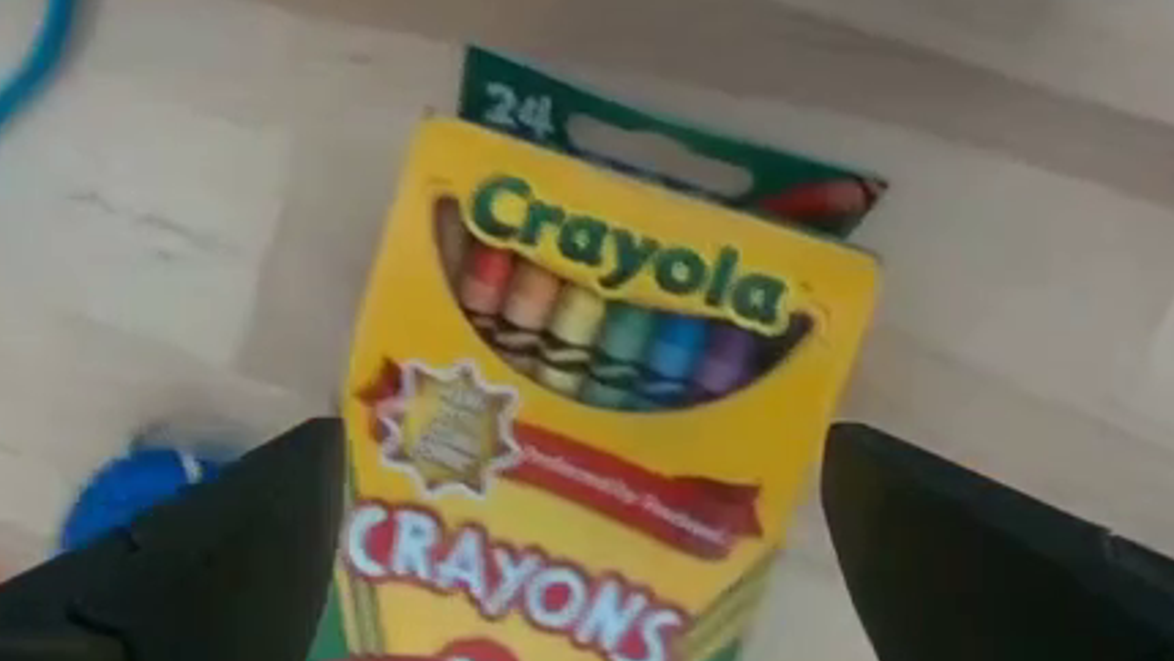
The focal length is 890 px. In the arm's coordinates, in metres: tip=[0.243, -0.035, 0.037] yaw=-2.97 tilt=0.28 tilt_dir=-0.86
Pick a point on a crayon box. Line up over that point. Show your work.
Crayon box: at (612, 326)
Going straight down, the gripper lands at: (616, 406)
Offset right in the image ≈ 0.000 m
Offset up in the image ≈ 0.012 m
Image right, in the arm's axes = (cos(yaw), sin(yaw)) = (cos(-2.97), sin(-2.97)) = (-0.985, -0.171)
Image up, in the arm's axes = (-sin(yaw), cos(yaw)) = (0.171, -0.985)
Move = offset right × image right + offset up × image up = 0.000 × (-0.985, -0.171) + 0.012 × (0.171, -0.985) = (0.002, -0.012) m
Goal = tip + move = (0.243, -0.035) + (0.002, -0.012) = (0.245, -0.047) m
Length of the move = √(0.002² + (-0.012)²) = 0.012 m
Lined up already (within 0.02 m)? 0.012 < 0.02, so yes
